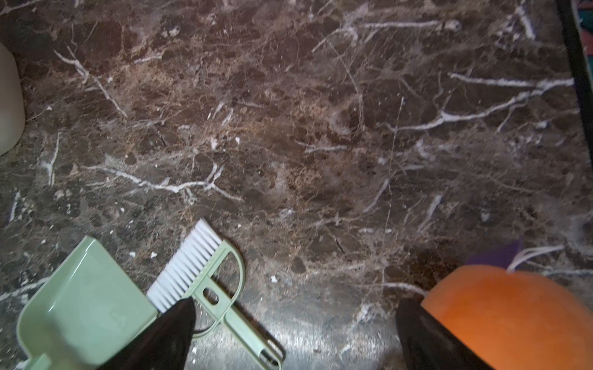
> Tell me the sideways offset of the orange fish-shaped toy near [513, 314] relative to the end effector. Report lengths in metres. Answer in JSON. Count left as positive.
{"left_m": -0.132}
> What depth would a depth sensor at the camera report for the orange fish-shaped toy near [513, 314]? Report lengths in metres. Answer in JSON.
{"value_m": 0.124}
